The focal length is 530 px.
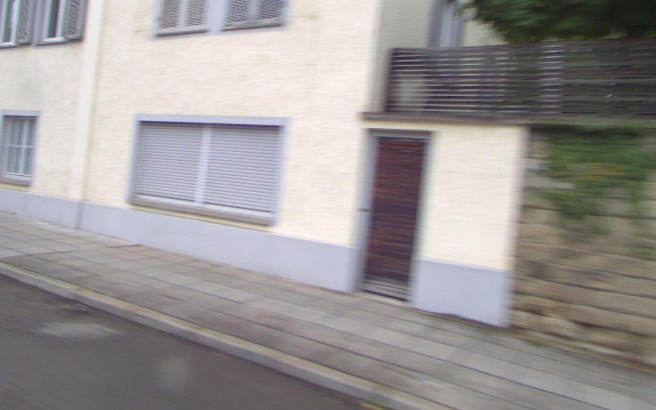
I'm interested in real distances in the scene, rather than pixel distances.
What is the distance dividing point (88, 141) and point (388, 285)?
672 cm

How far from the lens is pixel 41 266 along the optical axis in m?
7.18

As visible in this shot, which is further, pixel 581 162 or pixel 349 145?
pixel 349 145

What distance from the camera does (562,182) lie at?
6615 mm

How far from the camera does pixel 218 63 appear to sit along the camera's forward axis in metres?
8.93

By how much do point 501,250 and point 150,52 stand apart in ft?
23.1

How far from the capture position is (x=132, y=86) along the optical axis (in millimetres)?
9875

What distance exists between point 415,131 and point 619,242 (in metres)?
2.72

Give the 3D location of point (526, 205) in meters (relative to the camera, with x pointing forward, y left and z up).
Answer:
(6.75, -2.42, 0.00)

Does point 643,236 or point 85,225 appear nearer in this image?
point 643,236

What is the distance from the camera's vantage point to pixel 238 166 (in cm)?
879

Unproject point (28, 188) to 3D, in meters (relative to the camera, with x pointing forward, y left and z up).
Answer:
(11.22, 6.69, 0.35)

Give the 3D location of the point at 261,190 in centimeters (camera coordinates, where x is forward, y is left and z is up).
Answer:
(856, 110, 23)

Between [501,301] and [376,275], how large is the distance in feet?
5.84

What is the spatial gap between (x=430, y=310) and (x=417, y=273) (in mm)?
475

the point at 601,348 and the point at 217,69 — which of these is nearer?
the point at 601,348

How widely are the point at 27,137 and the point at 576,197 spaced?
11.1 m

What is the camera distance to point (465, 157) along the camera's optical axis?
7.05 m

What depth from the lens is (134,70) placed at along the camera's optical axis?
9.88 metres

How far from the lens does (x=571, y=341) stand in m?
6.35

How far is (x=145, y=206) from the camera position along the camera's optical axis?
947cm

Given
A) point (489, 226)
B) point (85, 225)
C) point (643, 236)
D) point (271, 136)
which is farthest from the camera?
point (85, 225)

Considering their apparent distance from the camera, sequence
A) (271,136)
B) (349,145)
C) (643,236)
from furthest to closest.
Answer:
(271,136) > (349,145) > (643,236)
